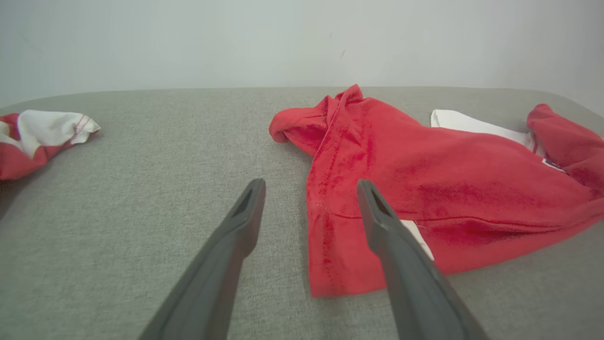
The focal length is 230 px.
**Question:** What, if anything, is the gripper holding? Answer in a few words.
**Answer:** Nothing

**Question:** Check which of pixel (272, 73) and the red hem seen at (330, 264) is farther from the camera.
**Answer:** Pixel (272, 73) sits farther back.

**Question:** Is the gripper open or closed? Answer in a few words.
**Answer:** Open

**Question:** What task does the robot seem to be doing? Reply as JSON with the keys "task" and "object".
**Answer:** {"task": "handling cloth, possibly to fold or straighten it", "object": "red and white fabric item"}

